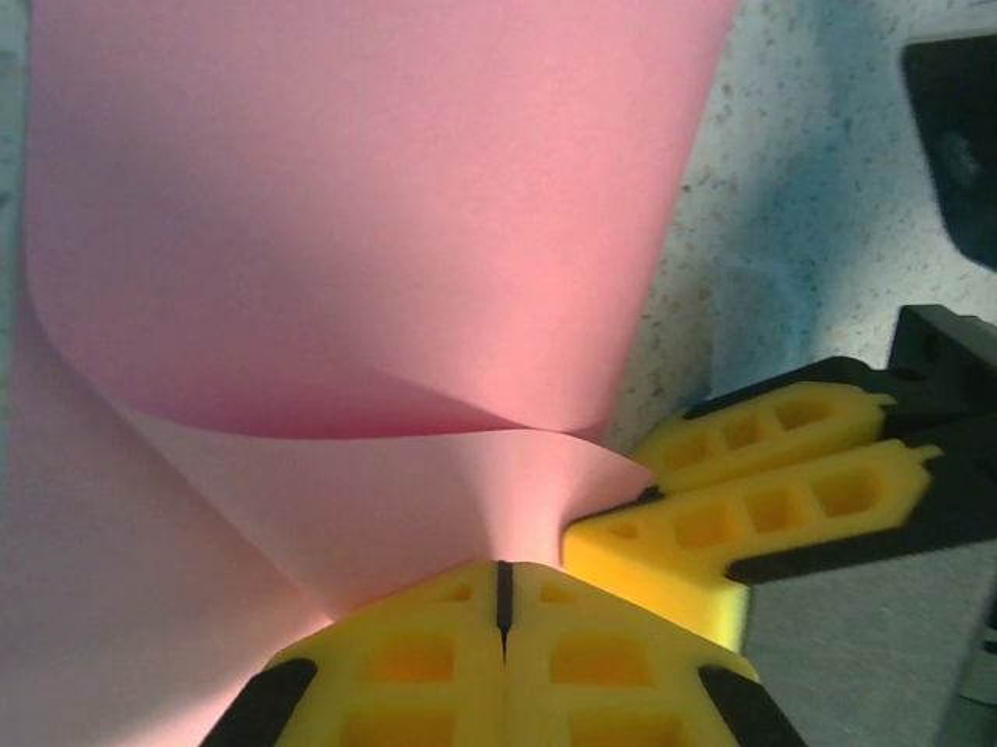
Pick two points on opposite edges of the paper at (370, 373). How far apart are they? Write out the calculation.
Actual size ~ 9.4 cm
Endpoints: (14, 373), (619, 373)
Size in the image = 619 - 14 = 605 px
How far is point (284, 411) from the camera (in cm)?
7.9
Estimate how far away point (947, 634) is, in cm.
8.7
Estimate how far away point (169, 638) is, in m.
0.077
